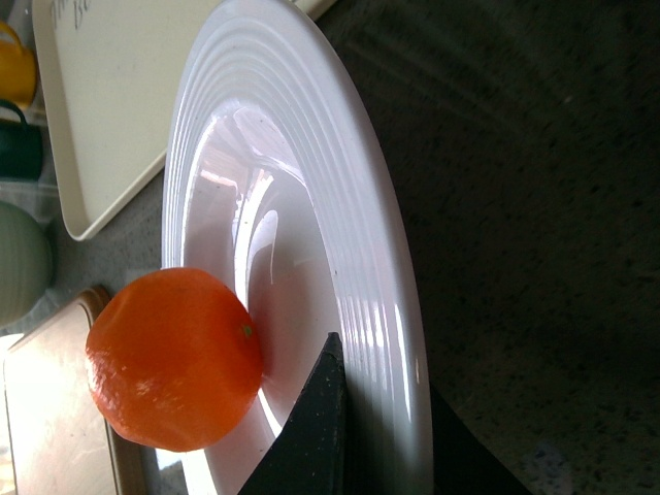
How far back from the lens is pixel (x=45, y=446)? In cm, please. 40.9
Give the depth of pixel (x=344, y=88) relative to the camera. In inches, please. 2.7
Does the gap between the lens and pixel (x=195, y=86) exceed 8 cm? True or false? True
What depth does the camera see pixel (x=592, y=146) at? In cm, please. 11.9
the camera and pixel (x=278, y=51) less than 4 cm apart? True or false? False
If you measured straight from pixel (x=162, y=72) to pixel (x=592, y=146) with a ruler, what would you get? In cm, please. 25.6
